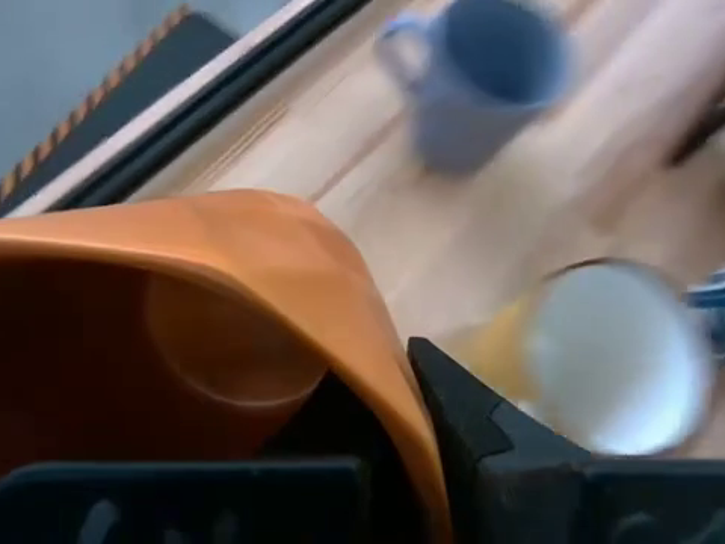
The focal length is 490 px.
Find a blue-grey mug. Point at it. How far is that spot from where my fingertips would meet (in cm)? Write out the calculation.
Where the fingertips would meet: at (397, 362), depth ≈ 11.0 cm
Blue-grey mug: at (491, 77), depth ≈ 34.3 cm
Ahead = object depth − fingertip depth = 34.3 − 11.0 = 23.3 cm
Right of the fingertips ≈ 8.8 cm
Down from the fingertips ≈ -15.9 cm
Distance = √(ahead² + right² + down²) = √(23.3² + 8.8² + (-15.9)²) = 29.5 cm
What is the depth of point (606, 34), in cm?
43.6
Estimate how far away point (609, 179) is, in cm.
39.3
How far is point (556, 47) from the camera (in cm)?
30.5
